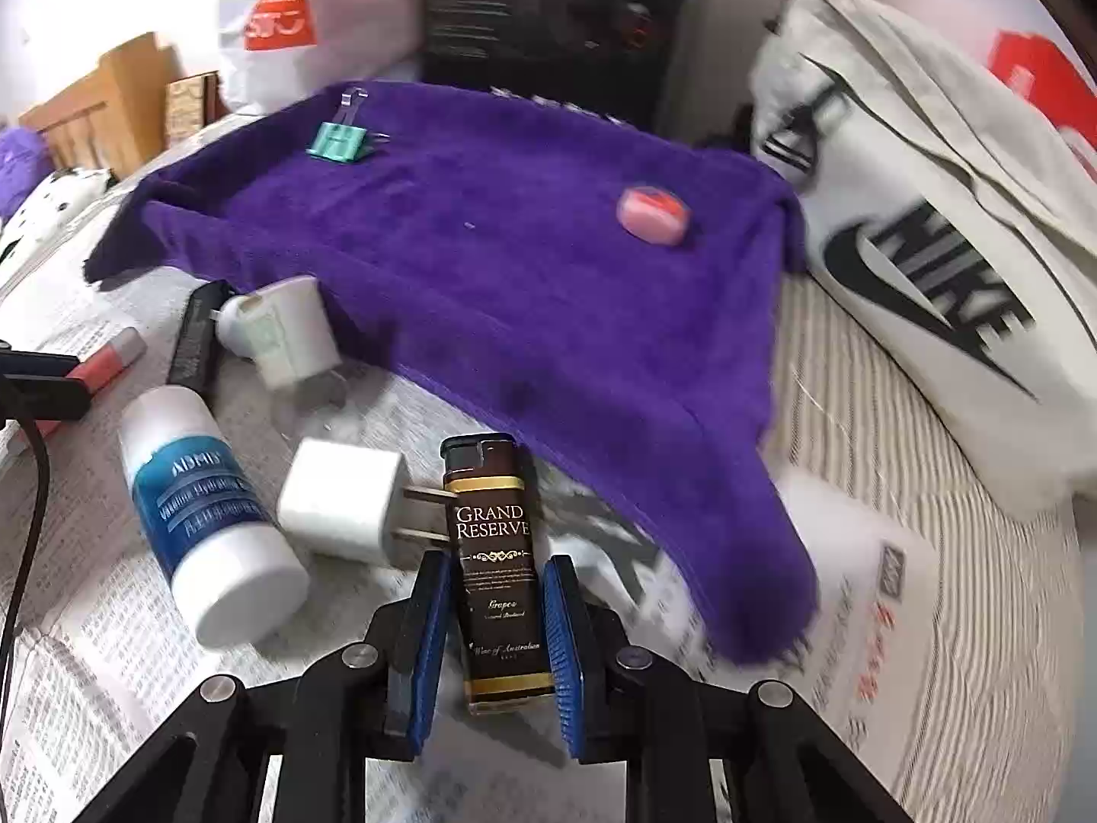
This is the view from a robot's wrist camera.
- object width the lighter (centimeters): 2
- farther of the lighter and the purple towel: purple towel
